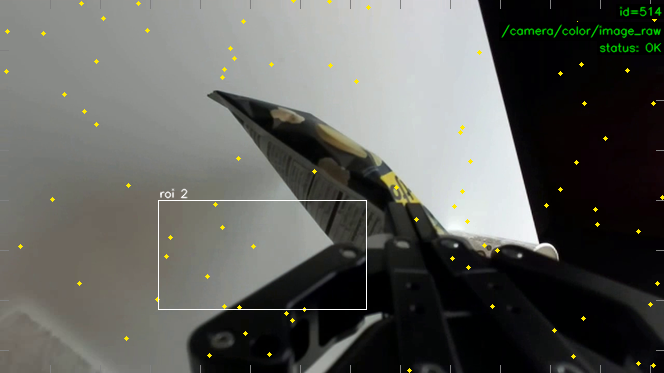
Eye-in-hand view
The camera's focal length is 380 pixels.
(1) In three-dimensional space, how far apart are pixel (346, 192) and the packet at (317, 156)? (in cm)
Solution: Roughly 2.3 centimeters.
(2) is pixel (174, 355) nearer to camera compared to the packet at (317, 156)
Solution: Yep.
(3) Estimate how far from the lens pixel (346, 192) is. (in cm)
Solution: Roughly 18.0 centimeters.
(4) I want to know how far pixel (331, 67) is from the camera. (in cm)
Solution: Roughly 33.6 centimeters.
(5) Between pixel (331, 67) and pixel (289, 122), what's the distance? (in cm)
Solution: Roughly 16.2 centimeters.
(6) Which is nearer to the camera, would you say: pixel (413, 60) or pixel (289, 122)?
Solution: Pixel (289, 122).
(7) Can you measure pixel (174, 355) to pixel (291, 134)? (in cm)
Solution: Roughly 12.8 centimeters.
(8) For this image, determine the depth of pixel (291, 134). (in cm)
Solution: Roughly 19.0 centimeters.
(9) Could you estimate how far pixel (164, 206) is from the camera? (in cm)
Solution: Roughly 27.5 centimeters.
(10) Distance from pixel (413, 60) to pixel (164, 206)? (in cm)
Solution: Roughly 27.3 centimeters.
